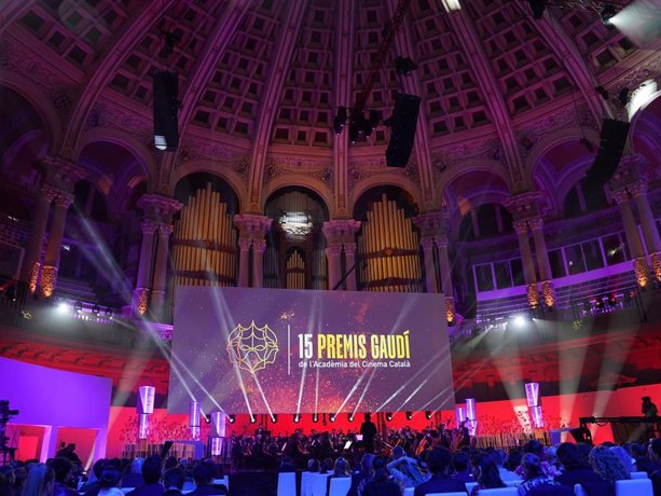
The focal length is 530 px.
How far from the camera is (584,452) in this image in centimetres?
612

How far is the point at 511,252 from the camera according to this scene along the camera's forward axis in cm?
2386

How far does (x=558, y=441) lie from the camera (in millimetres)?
15563

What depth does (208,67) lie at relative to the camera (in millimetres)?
20778

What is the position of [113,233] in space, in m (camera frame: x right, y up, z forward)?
(-9.03, 0.61, 22.34)

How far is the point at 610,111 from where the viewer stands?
19531 millimetres

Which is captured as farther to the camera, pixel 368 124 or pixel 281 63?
pixel 281 63

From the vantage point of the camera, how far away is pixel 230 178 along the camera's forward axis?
22.3 meters

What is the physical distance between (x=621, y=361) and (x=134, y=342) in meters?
16.2

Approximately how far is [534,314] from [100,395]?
14.5 metres

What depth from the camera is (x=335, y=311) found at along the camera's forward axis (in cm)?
1739

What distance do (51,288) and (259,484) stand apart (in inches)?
364

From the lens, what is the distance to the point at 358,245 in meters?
23.0

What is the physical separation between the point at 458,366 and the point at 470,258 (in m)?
6.46

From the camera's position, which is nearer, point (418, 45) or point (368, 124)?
point (368, 124)

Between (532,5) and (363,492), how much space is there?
45.6 feet

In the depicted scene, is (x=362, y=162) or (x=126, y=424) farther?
(x=362, y=162)

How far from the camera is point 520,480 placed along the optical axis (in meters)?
6.89

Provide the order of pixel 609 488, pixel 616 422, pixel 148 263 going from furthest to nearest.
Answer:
pixel 148 263 > pixel 616 422 > pixel 609 488

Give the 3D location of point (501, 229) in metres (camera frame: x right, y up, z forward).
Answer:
(7.96, 0.88, 24.62)

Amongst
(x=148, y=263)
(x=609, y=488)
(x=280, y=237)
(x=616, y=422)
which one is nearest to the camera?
(x=609, y=488)

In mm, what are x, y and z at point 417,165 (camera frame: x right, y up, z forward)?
(3820, 3604, 23225)

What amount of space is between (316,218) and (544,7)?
12314mm
